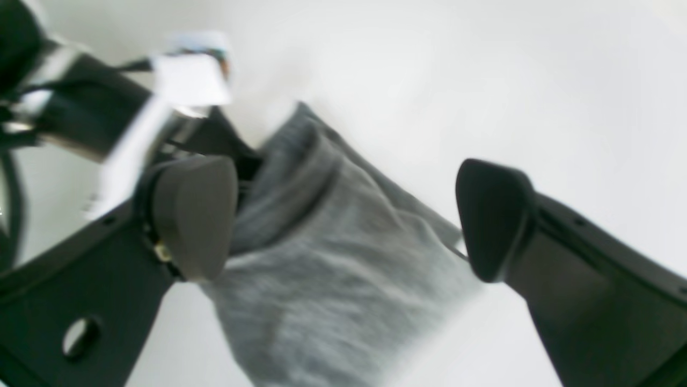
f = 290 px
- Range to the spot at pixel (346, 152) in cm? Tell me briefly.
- Estimated at 31.4 centimetres.
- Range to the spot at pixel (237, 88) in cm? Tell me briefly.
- Estimated at 33.3 centimetres.
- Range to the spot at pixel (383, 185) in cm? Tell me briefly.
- Estimated at 31.2 centimetres.
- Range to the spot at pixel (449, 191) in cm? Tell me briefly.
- Estimated at 30.8 centimetres.
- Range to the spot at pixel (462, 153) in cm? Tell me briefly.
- Estimated at 31.6 centimetres.
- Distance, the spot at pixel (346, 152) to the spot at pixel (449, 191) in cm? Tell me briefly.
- I'd say 11.5 centimetres.
